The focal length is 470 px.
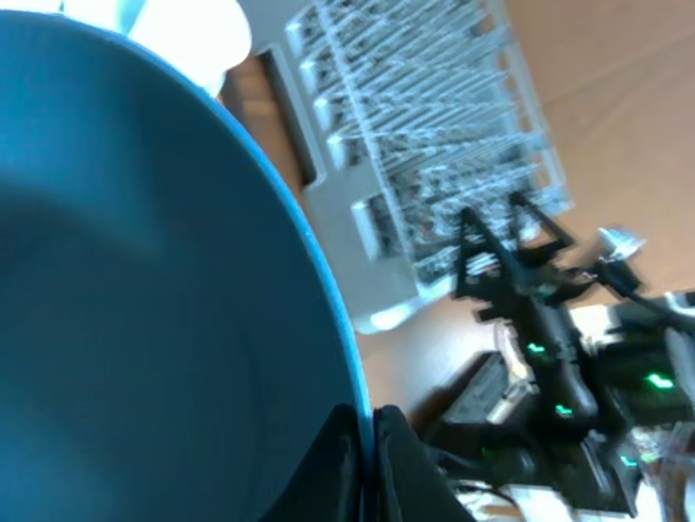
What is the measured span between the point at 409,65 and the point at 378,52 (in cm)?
6.1

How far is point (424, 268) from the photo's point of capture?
490 millimetres

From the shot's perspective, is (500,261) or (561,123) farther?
(561,123)

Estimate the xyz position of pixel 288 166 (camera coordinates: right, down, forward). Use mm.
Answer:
(-62, -100, 498)

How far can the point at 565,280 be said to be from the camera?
1.254 feet

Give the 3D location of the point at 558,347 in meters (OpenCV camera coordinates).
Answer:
(0.176, 0.072, 0.387)

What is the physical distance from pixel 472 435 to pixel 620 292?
8.46 inches

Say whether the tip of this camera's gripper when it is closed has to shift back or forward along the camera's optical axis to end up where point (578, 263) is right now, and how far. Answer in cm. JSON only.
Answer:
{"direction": "forward", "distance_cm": 27.6}

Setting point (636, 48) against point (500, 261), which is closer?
point (500, 261)

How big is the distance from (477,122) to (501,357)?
355 mm

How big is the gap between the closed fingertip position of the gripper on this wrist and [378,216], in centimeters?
37.8

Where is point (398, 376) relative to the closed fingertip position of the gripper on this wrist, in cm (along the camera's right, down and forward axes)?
(5.8, 9.9, 44.7)

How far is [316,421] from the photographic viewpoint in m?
0.110

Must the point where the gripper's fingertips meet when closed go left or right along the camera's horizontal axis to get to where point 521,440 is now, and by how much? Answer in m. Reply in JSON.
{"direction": "right", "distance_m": 0.158}

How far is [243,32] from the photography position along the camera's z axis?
1.242ft

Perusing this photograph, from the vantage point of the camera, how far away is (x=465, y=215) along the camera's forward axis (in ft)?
1.297

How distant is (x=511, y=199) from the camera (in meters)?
0.470

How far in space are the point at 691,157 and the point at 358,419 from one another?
0.885m

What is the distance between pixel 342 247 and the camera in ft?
1.601

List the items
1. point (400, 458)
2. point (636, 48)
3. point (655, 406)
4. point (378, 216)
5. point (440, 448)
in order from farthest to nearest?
point (636, 48)
point (440, 448)
point (378, 216)
point (655, 406)
point (400, 458)

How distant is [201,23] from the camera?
352 millimetres

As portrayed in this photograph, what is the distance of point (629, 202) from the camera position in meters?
0.816

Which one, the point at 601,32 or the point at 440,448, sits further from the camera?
the point at 601,32

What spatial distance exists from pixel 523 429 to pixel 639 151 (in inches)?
23.57

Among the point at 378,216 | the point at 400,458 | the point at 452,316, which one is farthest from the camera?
the point at 452,316

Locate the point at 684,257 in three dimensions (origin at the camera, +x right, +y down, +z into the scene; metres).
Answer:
(0.581, -0.006, 0.788)

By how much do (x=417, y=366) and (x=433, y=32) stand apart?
46.8 centimetres
